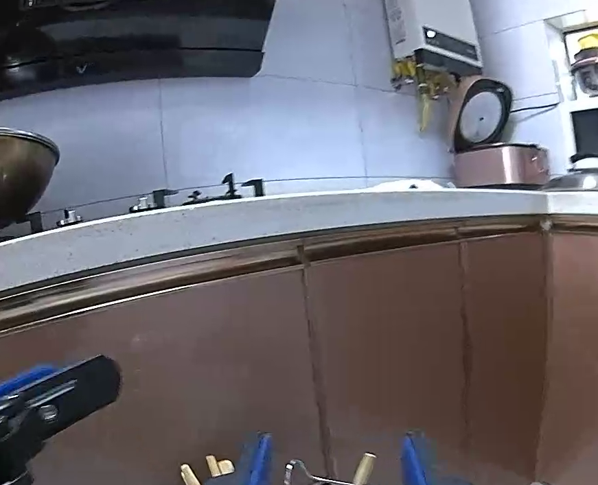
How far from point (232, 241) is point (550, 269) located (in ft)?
2.30

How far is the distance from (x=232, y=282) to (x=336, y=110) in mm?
906

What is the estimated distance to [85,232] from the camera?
37.1 cm

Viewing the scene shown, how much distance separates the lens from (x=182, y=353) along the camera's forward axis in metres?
0.42

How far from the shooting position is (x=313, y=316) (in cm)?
50.7

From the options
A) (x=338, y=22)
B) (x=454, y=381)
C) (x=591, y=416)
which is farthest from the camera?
(x=338, y=22)

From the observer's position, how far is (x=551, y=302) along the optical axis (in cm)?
79.8

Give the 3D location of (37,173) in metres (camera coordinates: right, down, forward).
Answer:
(-0.397, -0.125, 0.556)

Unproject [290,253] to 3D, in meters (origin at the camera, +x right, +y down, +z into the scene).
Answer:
(-0.010, 0.013, 0.490)

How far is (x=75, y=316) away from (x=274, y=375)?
238 mm

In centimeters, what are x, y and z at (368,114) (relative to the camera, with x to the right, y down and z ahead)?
(20.7, -40.7, 128.0)

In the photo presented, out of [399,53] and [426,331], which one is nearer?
[426,331]

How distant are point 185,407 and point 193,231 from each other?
0.617 ft

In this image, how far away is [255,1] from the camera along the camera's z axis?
900 mm

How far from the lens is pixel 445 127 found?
4.721 feet

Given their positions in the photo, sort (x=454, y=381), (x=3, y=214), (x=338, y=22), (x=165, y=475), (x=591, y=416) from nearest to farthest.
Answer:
(x=165, y=475) < (x=3, y=214) < (x=454, y=381) < (x=591, y=416) < (x=338, y=22)

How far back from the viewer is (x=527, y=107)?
1321mm

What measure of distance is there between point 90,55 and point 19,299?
702mm

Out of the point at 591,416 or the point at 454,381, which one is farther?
the point at 591,416

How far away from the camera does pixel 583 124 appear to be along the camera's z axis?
3.721 feet

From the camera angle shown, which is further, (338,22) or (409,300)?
(338,22)

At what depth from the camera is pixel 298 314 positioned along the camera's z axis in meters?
0.49

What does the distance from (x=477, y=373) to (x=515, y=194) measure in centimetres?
34.3
